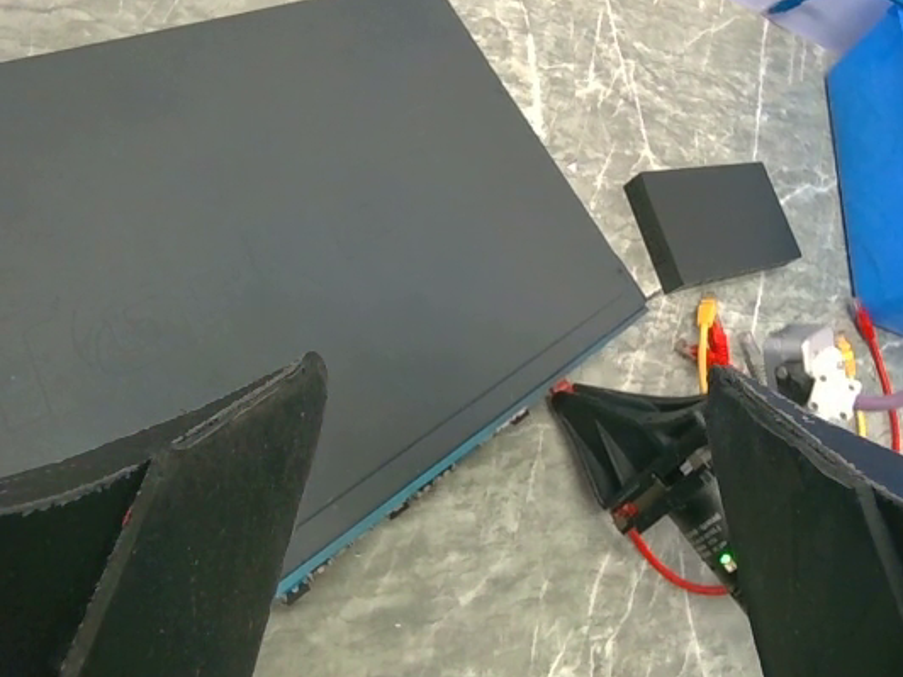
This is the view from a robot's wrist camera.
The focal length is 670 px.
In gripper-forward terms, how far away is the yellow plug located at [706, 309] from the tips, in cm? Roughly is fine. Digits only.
26
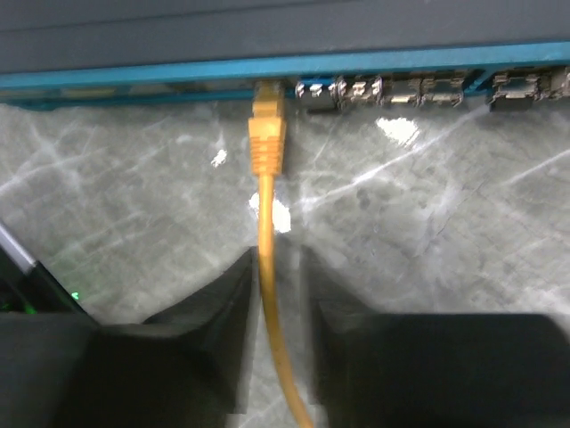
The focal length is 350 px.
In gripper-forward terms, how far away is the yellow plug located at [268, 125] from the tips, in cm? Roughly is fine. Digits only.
3
